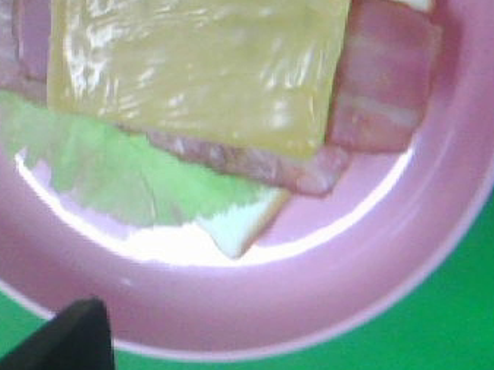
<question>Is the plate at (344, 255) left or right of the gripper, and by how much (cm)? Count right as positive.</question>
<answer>0.7</answer>
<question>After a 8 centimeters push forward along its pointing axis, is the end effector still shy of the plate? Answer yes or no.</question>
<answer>yes</answer>
